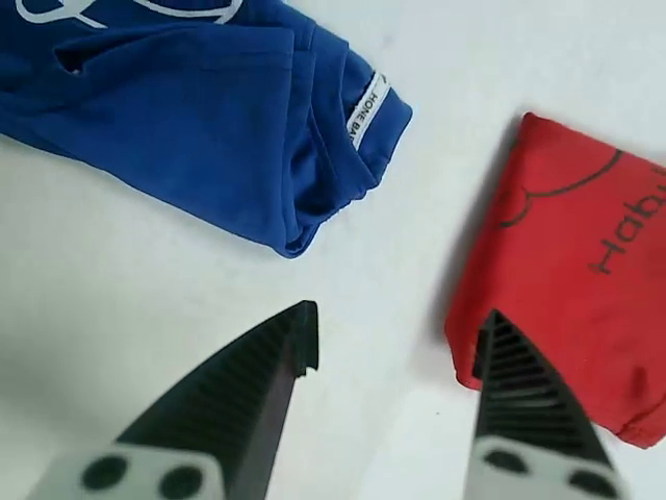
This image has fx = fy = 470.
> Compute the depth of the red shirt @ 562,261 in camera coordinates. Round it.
~24 cm.
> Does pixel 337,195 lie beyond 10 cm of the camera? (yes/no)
Yes.
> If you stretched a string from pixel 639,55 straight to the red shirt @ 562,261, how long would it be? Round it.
~11 cm.
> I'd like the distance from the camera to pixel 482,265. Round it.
~24 cm.
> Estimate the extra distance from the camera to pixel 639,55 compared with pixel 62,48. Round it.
~3 cm.
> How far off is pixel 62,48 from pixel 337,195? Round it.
~14 cm.
